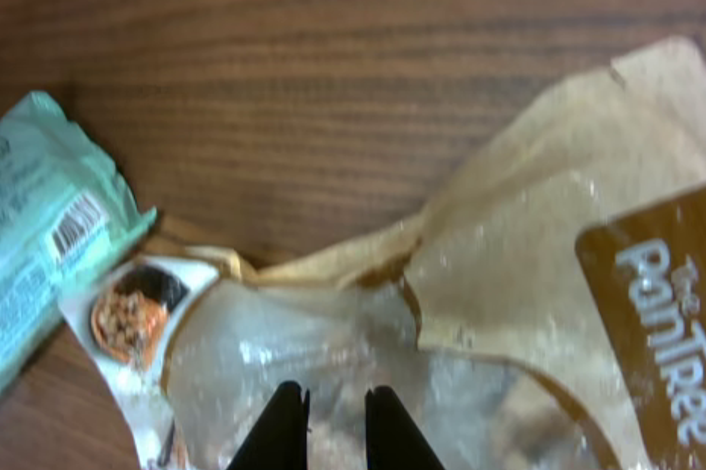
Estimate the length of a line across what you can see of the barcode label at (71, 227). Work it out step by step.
Real span: about 2.7 cm
Edge pixels: (50, 249), (96, 203)
Span in pixels = sqrt((96 - 50)^2 + (249 - 203)^2) = 65 px
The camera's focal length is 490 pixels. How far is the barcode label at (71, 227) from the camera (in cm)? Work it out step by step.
Depth = focal length * real span / span in pixels = 490 * 2.7 / 65 = 20.4 cm
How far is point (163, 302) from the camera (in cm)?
16.9
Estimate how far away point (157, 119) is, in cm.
20.8
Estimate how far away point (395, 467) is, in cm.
6.5
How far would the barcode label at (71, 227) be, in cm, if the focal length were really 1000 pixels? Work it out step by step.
Depth = focal length * real span / span in pixels = 1000 * 2.7 / 65 = 41.5 cm
